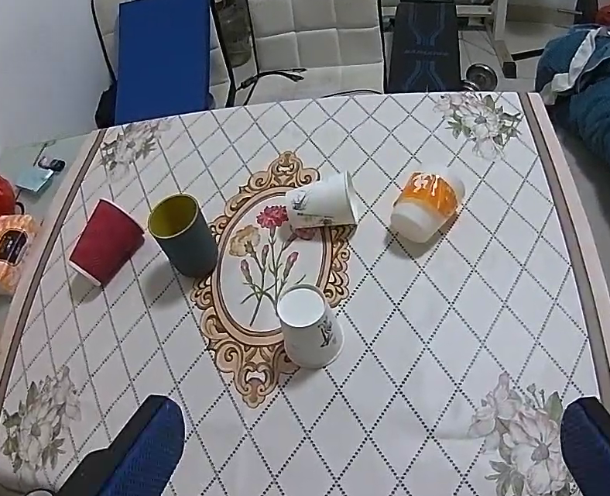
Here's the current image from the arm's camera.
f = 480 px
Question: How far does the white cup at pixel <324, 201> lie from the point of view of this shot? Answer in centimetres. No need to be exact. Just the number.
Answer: 63

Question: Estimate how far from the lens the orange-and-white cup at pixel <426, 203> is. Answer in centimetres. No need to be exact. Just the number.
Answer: 59

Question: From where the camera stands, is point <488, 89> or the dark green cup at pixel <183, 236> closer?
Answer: dark green cup at pixel <183, 236>

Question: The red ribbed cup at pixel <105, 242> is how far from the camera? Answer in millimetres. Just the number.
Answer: 663

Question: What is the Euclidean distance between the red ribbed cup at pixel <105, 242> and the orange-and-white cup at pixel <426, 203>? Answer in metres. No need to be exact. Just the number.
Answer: 0.46

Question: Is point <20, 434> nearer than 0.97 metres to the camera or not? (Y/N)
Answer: Y

